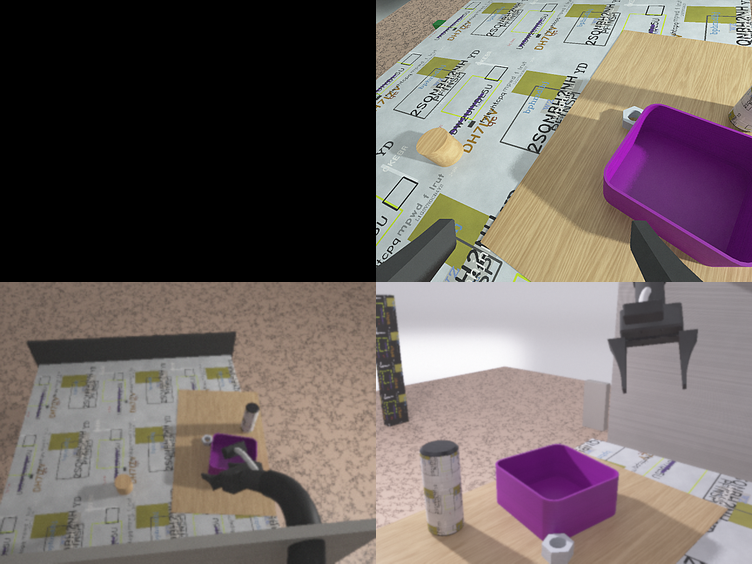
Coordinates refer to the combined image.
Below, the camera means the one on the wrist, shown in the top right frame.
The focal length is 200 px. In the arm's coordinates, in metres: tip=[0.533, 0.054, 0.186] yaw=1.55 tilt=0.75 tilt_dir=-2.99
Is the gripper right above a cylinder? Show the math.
Cylinder: pixel (440, 147)
Spot straight below the gripper: (578, 253)
Gap right in the image ≈ -0.227 m
Gap up in the image ≈ 0.156 m
Image right, in the arm's axes = (cos(yaw), sin(yaw)) = (cos(1.55), sin(1.55)) = (0.021, 1.000)
Image up, in the arm's axes = (-sin(yaw), cos(yaw)) = (-1.000, 0.021)
Move = gap right * image right + gap up * image up = -0.227 * (0.021, 1.000) + 0.156 * (-1.000, 0.021) = (-0.161, -0.224) m
New position = tip + move = (0.533, 0.054) + (-0.161, -0.224) = (0.372, -0.170) m
Length of the move = sqrt((-0.161)^2 + (-0.224)^2) = 0.276 m
Lined up (within 0.02 m)? 0.276 >= 0.02, so no
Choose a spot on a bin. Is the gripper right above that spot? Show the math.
Bin: pixel (686, 184)
Spot straight below the gripper: (578, 253)
Gap right in the image ≈ 0.160 m
Gap up in the image ≈ 0.086 m
Image right, in the arm's axes = (cos(yaw), sin(yaw)) = (cos(1.55), sin(1.55)) = (0.021, 1.000)
Image up, in the arm's axes = (-sin(yaw), cos(yaw)) = (-1.000, 0.021)
Move = gap right * image right + gap up * image up = 0.160 * (0.021, 1.000) + 0.086 * (-1.000, 0.021) = (-0.083, 0.162) m
New position = tip + move = (0.533, 0.054) + (-0.083, 0.162) = (0.450, 0.216) m
Length of the move = sqrt((-0.083)^2 + 0.162^2) = 0.182 m
Lined up (within 0.02 m)? 0.182 >= 0.02, so no
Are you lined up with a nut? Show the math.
Nut: pixel (630, 113)
Spot straight below the gripper: (578, 253)
Gap right in the image ≈ 0.103 m
Gap up in the image ≈ 0.219 m
Image right, in the arm's axes = (cos(yaw), sin(yaw)) = (cos(1.55), sin(1.55)) = (0.021, 1.000)
Image up, in the arm's axes = (-sin(yaw), cos(yaw)) = (-1.000, 0.021)
Move = gap right * image right + gap up * image up = 0.103 * (0.021, 1.000) + 0.219 * (-1.000, 0.021) = (-0.217, 0.108) m
New position = tip + move = (0.533, 0.054) + (-0.217, 0.108) = (0.316, 0.162) m
Length of the move = sqrt((-0.217)^2 + 0.108^2) = 0.242 m
Lined up (within 0.02 m)? 0.242 >= 0.02, so no
